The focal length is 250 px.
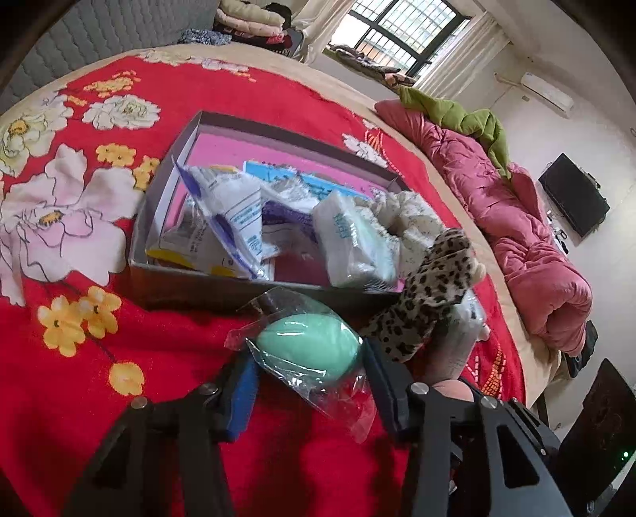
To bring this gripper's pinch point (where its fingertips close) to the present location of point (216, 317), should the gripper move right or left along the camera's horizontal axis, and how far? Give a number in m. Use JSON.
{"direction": "left", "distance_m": 0.052}

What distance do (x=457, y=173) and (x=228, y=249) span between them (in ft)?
3.145

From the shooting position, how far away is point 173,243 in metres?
0.121

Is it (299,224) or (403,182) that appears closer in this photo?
(299,224)

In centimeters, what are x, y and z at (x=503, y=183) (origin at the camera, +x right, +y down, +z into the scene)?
(77.4, -39.1, 72.8)

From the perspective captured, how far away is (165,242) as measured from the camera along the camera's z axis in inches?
4.71

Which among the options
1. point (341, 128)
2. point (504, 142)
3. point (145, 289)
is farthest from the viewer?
point (504, 142)

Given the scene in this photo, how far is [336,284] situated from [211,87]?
0.416 meters

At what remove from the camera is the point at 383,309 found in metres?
0.164

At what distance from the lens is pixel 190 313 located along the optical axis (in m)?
0.115

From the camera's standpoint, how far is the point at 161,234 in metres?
0.121

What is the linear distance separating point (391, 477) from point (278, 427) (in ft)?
0.296

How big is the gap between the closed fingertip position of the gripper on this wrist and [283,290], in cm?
3.4

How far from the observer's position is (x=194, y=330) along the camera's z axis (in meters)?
0.111

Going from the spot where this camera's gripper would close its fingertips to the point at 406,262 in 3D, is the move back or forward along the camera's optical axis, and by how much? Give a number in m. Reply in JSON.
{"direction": "forward", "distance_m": 0.074}

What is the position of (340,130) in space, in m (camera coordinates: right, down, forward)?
(0.052, -0.303, 0.433)

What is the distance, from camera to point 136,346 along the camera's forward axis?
90 mm

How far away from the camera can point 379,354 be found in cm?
9.9

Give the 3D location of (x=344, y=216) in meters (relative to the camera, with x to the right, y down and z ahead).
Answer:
(0.016, -0.034, 0.131)

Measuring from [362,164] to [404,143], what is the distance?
63.6 cm

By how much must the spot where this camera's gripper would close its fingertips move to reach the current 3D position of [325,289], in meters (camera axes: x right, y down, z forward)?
(0.006, -0.029, 0.000)

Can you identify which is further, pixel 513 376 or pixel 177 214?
pixel 513 376

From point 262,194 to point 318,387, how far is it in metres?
0.097

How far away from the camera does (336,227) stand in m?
0.131

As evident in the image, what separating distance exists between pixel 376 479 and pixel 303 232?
169mm

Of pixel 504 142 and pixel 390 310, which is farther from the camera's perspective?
pixel 504 142

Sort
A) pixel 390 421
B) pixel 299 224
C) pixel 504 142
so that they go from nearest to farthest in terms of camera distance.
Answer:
pixel 390 421 < pixel 299 224 < pixel 504 142
